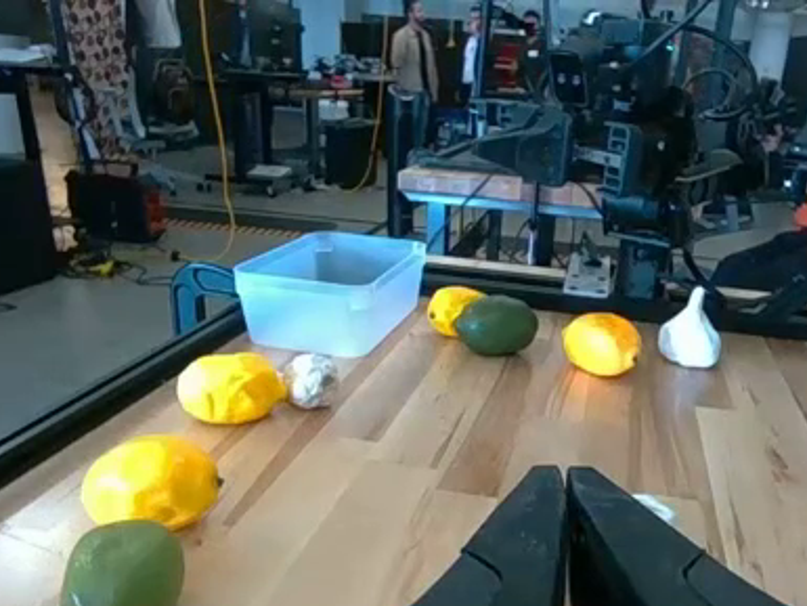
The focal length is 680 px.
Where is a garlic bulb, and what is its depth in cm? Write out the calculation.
Pixel: (686, 338)
Edges: (689, 303), (689, 365)
Span in the image = 365 - 303 = 62 px
Actual span ≈ 5.7 cm
Depth = focal length * actual span / span in the image = 680 * 5.7 / 62 = 62.5 cm
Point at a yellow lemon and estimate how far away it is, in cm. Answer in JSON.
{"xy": [151, 481], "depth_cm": 33.4}
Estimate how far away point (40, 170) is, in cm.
327.1
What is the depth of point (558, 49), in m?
0.555
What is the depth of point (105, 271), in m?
3.536
